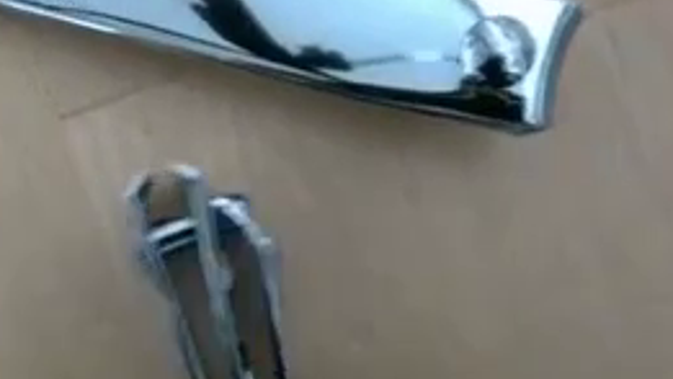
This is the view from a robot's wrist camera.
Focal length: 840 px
[INFO] straight-line distance point column 65, row 339 to the silver nail clipper near column 207, row 266: 2cm.
[INFO] point column 143, row 351 ↔ point column 643, row 302 distance: 6cm.
[INFO] point column 143, row 351 z-depth: 9cm.
[INFO] camera depth of point column 643, row 52: 10cm.
[INFO] point column 65, row 339 distance to camera: 9cm.
[INFO] the silver nail clipper near column 207, row 266 camera depth: 9cm.
